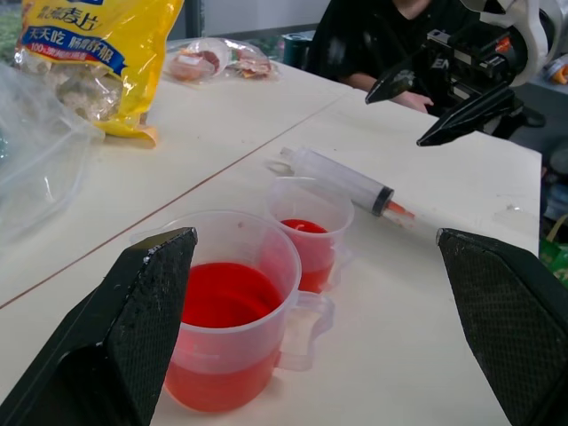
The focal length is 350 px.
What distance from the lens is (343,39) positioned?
3.238 ft

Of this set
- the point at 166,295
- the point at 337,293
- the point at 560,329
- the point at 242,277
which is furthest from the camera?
the point at 337,293

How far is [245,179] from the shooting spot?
43.4cm

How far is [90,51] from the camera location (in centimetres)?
41.2

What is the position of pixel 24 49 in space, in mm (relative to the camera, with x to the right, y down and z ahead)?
(-314, -203, 423)

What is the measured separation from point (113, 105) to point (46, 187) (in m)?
0.135

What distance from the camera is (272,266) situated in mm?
237

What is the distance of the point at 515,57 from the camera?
255 mm

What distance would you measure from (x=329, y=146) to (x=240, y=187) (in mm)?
179

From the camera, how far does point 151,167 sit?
0.425 meters

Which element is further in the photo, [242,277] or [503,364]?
[242,277]

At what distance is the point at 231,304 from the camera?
244 millimetres

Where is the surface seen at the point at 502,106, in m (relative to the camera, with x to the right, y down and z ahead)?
(0.158, -0.078, 0.247)

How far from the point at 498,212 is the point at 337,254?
26.2 cm

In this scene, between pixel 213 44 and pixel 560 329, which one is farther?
pixel 213 44

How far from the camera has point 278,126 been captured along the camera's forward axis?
1.836ft

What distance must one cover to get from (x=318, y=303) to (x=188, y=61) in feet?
1.783
